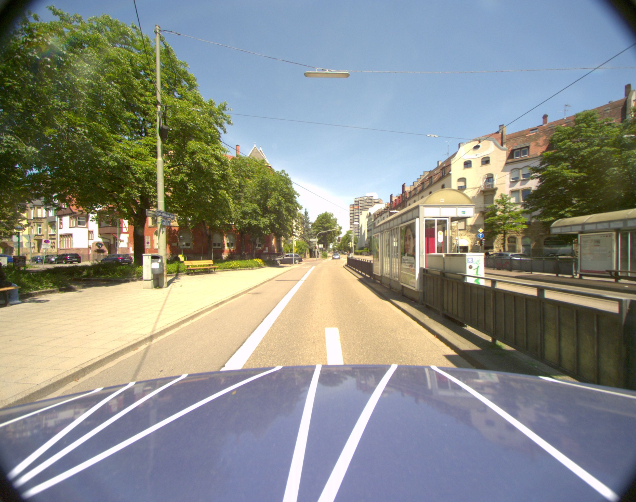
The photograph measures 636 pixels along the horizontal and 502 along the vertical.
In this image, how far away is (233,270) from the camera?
16501mm

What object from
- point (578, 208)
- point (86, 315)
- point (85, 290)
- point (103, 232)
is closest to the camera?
point (86, 315)

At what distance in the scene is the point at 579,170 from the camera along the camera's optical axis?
65.2 ft

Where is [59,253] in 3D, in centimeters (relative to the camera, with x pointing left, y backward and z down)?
(5040, -4323, -1)

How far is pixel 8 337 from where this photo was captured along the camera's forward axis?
4.07 meters

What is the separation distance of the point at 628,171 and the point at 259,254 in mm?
39257

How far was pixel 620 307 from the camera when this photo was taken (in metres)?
6.23

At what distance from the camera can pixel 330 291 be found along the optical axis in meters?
9.24

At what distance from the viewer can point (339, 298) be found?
25.6 feet

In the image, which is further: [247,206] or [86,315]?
[247,206]

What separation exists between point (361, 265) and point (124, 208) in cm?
1502

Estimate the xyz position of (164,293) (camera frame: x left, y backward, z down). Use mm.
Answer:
(5855, -8455, 1509)

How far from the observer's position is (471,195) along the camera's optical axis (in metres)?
37.4

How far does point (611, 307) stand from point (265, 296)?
10.3m

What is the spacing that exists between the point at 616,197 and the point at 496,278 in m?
11.1

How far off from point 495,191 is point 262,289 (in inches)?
1626

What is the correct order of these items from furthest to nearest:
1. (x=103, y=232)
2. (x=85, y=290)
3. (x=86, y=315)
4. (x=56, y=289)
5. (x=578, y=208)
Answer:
(x=103, y=232)
(x=578, y=208)
(x=85, y=290)
(x=56, y=289)
(x=86, y=315)

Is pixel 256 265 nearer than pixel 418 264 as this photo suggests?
No

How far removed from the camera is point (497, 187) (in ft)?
115

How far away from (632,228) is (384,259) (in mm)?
8457

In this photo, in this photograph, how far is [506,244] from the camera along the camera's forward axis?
34.7 m

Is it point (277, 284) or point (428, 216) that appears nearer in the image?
point (428, 216)

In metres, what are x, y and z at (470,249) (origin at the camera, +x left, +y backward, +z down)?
(-25.35, -37.57, -0.63)
